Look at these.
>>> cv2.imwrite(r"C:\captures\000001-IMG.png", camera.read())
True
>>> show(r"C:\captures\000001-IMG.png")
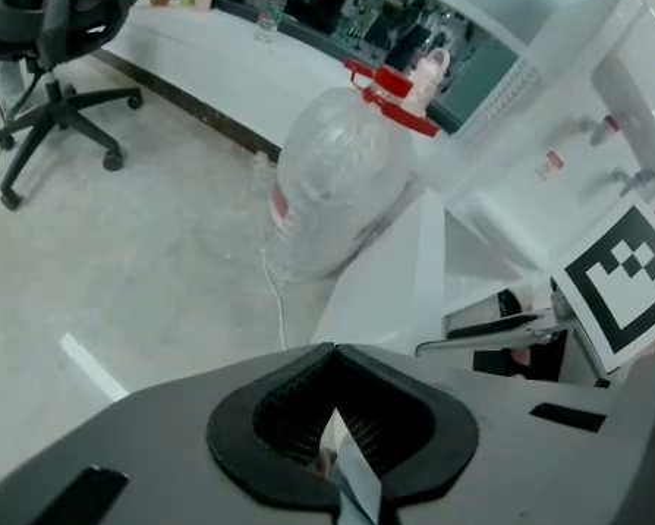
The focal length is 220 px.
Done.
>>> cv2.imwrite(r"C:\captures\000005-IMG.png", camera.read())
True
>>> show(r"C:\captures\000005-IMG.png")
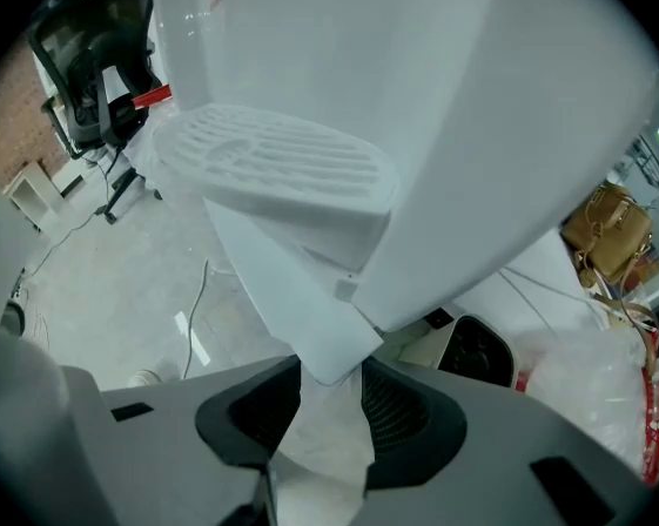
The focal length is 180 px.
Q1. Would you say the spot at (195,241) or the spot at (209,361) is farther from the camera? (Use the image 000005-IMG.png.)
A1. The spot at (195,241) is more distant.

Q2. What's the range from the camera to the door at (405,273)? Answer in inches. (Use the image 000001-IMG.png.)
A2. About 10.2 inches from the camera.

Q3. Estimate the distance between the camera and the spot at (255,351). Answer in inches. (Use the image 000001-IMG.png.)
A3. Close to 19.4 inches.

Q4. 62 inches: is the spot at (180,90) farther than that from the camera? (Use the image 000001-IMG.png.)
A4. no

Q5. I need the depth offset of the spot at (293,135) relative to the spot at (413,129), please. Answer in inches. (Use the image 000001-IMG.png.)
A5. 2.8 inches more distance.

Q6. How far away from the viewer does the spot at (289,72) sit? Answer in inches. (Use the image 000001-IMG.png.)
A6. It's about 19.8 inches away.

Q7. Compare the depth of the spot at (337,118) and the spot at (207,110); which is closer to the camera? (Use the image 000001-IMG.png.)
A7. Looks like the spot at (337,118).

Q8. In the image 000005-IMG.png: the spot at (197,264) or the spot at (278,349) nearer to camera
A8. The spot at (278,349) is closer to the camera.

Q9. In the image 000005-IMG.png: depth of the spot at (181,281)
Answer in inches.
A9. Around 19.1 inches.

